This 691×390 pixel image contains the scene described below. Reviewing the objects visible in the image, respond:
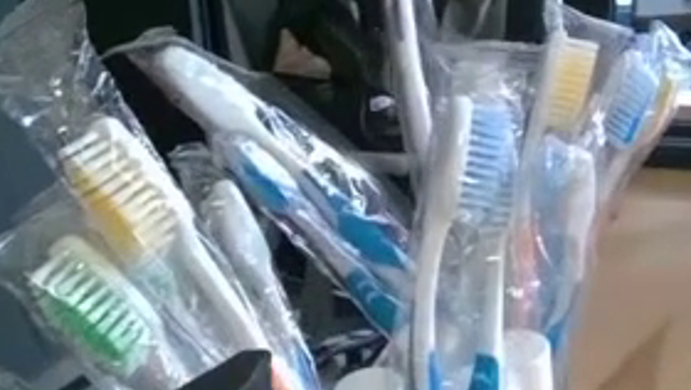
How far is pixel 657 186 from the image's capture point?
0.60m

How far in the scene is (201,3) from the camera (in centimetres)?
265.6

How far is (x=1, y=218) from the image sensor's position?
6.495 feet

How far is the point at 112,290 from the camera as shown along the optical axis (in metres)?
0.16

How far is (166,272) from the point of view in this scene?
17.1cm

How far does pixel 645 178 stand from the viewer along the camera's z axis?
2.045 feet

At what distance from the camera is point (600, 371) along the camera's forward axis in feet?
1.27

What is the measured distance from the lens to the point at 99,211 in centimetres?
16.6
